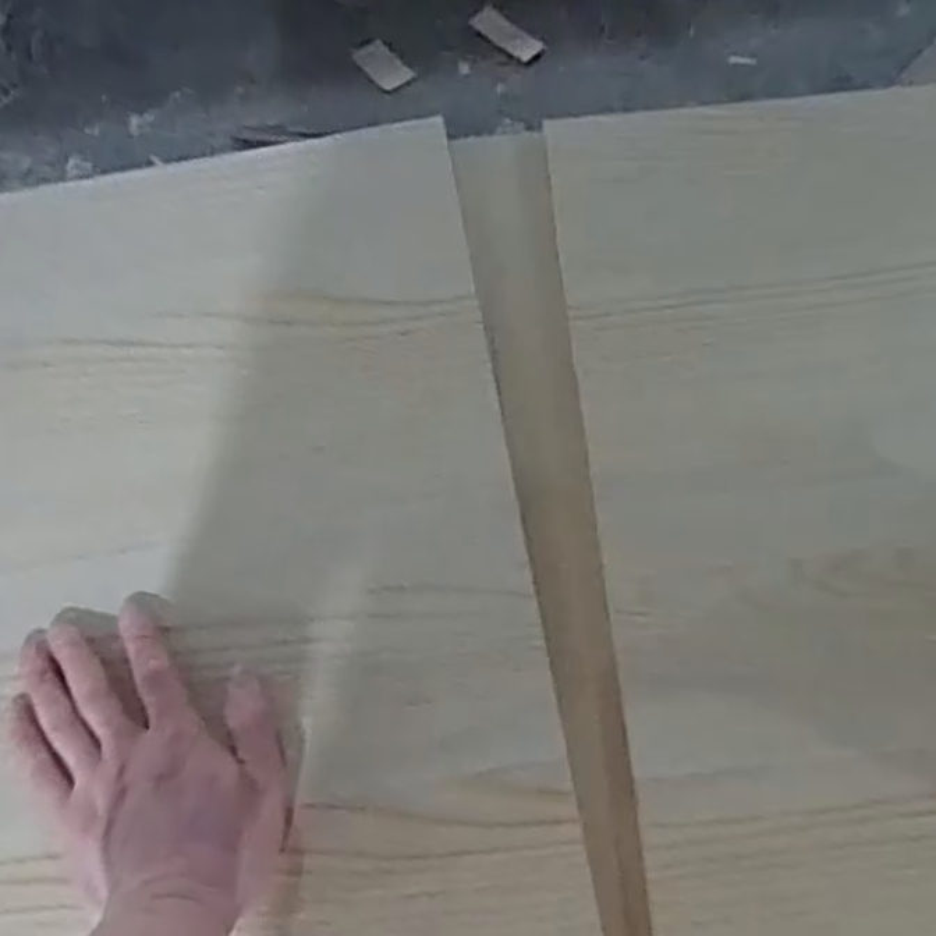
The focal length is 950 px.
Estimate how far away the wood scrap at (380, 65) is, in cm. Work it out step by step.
Edge pixels: (362, 45), (403, 86)
Real span ≈ 9.3 cm
Span in the image = √((403 - 362)² + (86 - 45)²) = 58 px
Distance from the camera = focal length · real span / span in the image = 950 · 9.3 / 58 = 152.3 cm
